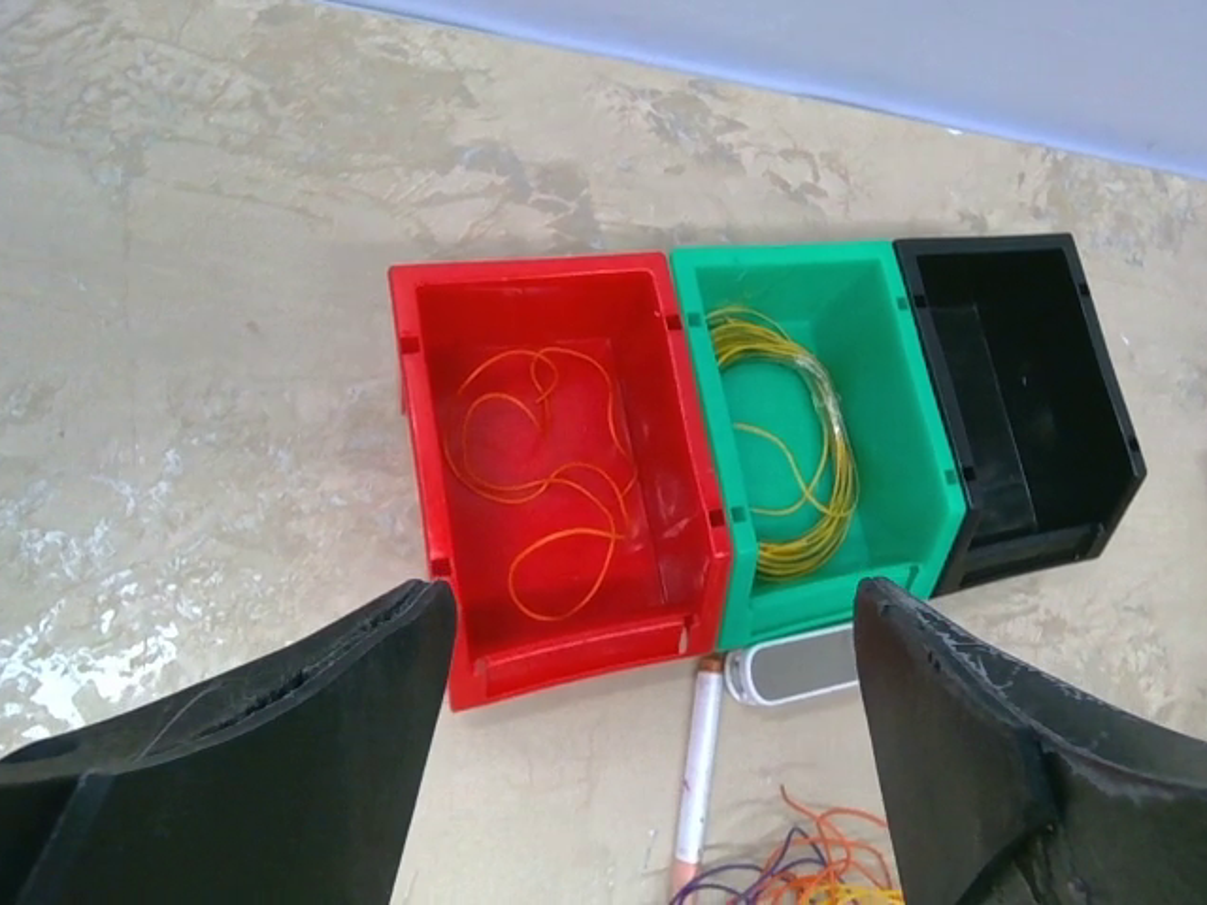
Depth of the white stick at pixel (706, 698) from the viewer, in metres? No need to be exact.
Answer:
0.39 metres or so.
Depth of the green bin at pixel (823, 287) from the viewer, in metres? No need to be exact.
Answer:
0.42 metres or so.
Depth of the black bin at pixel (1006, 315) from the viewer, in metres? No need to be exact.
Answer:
0.49 metres or so.
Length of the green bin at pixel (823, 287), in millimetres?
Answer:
183 millimetres end to end.
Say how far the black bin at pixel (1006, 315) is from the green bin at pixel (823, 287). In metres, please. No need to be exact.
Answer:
Close to 0.14 metres.
